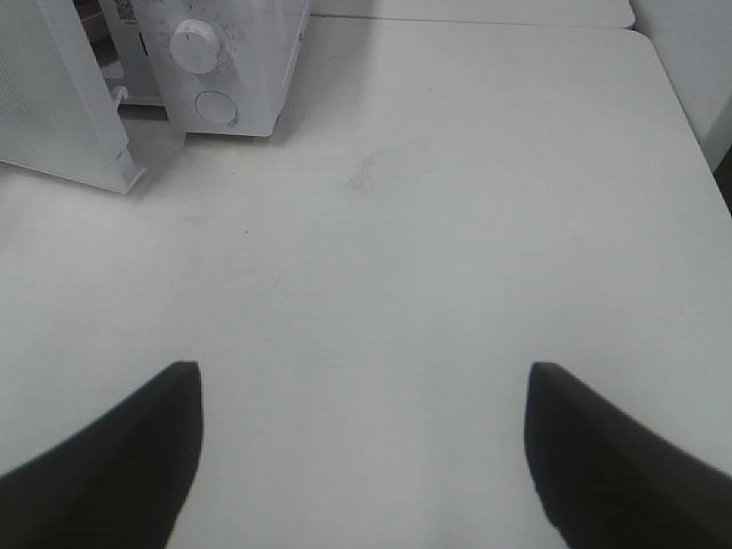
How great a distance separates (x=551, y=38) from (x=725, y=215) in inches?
11.29

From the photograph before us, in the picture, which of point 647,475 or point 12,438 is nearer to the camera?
point 647,475

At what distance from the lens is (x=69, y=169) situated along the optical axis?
1.584 ft

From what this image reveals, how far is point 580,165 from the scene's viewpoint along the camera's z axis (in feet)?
1.707

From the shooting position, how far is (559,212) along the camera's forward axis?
483 millimetres

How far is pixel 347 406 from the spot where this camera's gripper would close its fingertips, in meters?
0.261

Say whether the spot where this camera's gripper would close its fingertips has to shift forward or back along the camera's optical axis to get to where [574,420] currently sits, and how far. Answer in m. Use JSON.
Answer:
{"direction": "back", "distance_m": 0.022}

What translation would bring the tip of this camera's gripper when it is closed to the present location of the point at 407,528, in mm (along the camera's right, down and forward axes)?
(23, 125, 205)

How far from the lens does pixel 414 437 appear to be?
1.177 ft

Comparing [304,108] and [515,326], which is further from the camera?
[304,108]

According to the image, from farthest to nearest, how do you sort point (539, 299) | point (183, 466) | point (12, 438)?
point (539, 299)
point (12, 438)
point (183, 466)

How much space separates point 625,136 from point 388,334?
31.8cm

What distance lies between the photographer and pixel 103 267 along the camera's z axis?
44.3 cm

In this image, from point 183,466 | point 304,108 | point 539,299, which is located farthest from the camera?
point 304,108

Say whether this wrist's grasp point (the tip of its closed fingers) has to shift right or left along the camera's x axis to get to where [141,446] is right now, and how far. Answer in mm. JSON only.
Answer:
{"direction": "left", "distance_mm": 34}

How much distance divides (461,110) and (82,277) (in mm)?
373

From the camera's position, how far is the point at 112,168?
0.467 metres

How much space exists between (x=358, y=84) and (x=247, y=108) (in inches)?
5.82

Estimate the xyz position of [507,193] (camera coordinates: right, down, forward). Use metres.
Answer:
(0.122, -0.051, 0.496)

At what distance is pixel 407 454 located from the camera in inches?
13.86

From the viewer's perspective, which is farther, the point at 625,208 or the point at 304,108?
the point at 304,108

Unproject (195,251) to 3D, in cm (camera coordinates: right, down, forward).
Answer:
(-13.6, -0.2, 45.3)

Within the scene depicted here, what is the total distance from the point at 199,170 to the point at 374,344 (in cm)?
23.4

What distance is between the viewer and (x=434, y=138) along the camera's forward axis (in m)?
0.541

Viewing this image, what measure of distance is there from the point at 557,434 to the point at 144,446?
0.233 ft

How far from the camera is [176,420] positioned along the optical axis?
10.2cm

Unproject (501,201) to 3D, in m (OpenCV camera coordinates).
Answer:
(0.116, -0.044, 0.490)
